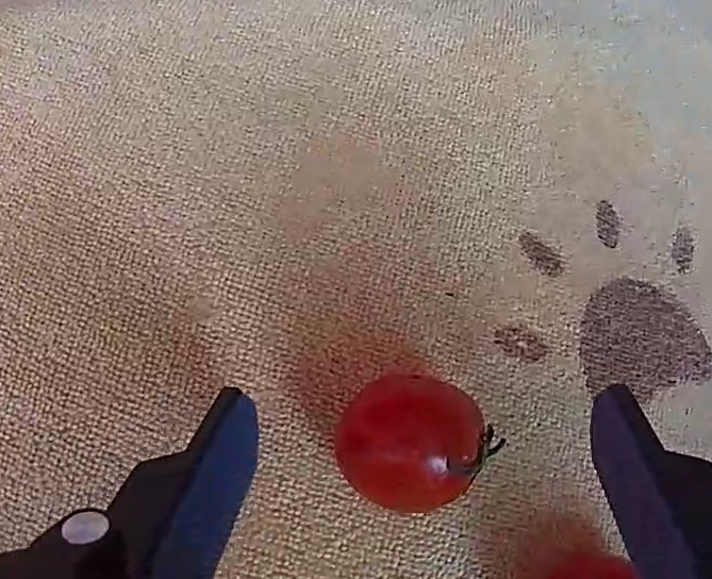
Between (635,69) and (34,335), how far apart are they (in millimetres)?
198

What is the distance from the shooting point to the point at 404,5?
18.3cm

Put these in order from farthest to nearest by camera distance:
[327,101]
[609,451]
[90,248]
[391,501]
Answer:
[327,101] > [90,248] > [391,501] > [609,451]

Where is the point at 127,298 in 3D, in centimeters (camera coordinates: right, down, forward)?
(-5.2, 0.3, 14.3)

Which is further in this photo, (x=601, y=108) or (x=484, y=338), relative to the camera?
(x=601, y=108)

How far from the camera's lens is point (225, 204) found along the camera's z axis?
0.15 m

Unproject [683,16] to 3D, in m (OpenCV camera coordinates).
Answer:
(0.129, -0.107, 0.220)

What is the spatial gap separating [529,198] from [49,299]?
0.412 ft

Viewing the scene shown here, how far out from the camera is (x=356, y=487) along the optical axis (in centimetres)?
12.8

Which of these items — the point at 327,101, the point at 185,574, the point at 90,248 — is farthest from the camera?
the point at 327,101

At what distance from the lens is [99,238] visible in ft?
0.48

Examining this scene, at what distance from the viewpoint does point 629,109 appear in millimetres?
192

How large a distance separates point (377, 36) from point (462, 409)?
0.11m

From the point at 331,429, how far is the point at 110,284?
0.196 feet

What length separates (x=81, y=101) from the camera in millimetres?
157

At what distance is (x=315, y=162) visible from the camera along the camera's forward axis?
0.535ft

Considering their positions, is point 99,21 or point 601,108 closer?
point 99,21

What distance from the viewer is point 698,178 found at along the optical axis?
7.39 inches

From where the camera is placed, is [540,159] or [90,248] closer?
[90,248]

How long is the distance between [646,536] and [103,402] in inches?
4.28

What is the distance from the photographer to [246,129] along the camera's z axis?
16.3cm

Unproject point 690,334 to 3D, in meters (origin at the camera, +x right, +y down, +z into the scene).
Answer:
(0.093, 0.014, 0.167)
